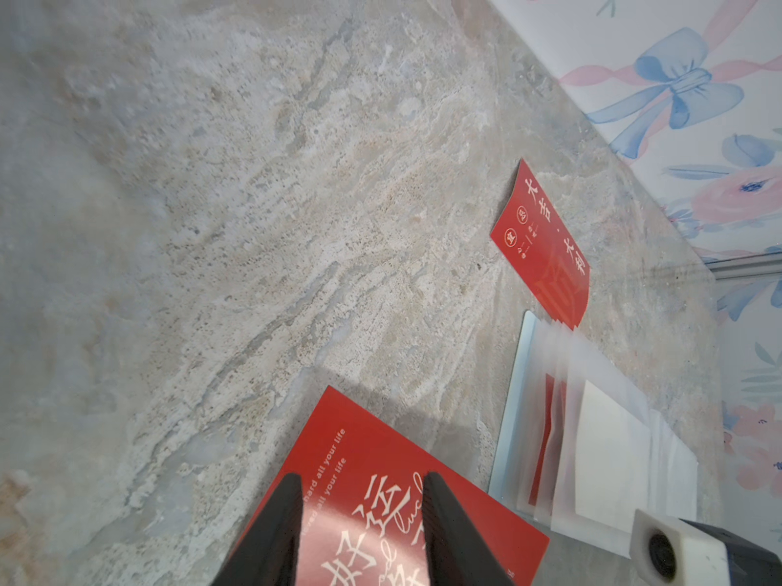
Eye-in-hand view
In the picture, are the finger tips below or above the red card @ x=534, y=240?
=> below
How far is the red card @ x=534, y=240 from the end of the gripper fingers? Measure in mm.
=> 257
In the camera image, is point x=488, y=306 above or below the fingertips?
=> above
